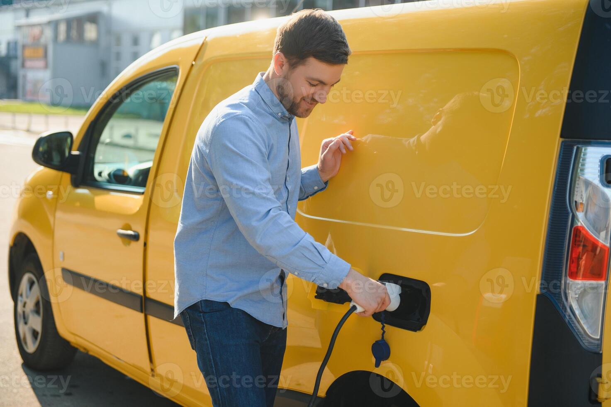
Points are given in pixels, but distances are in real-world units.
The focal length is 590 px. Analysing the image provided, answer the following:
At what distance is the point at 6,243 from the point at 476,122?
6152mm

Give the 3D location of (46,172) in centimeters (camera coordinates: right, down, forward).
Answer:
(-160, -19, 362)

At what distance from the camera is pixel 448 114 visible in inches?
71.6

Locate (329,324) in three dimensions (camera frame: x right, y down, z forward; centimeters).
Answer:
(8, 42, 204)

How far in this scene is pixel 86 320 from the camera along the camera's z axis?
325 centimetres

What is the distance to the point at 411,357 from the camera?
1826 millimetres

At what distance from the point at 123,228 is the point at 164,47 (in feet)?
3.06

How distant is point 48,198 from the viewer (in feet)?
11.4

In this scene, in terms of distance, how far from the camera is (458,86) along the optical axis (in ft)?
5.96

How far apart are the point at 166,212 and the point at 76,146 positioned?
3.86 ft

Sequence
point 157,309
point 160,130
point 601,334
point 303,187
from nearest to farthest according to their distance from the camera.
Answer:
1. point 601,334
2. point 303,187
3. point 157,309
4. point 160,130

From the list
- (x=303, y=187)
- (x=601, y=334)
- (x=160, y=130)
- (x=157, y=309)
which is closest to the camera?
(x=601, y=334)

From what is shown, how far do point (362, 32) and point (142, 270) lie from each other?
4.81 feet

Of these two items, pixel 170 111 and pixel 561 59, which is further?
pixel 170 111

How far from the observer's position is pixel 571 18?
5.32ft

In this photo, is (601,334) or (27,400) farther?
(27,400)

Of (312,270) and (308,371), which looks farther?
(308,371)

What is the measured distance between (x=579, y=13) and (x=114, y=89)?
96.6 inches

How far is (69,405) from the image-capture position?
3.40 m

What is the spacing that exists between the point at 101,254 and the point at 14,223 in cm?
124

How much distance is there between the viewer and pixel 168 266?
257cm

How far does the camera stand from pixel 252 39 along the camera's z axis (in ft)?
8.16

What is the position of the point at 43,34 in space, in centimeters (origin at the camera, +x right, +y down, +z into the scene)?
(-1773, -1142, 3984)
